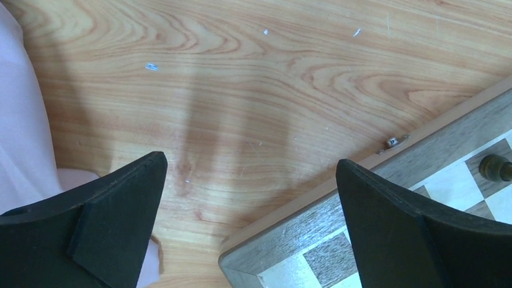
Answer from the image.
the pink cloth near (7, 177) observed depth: 159 millimeters
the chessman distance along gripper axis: 17 millimeters
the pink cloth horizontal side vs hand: left
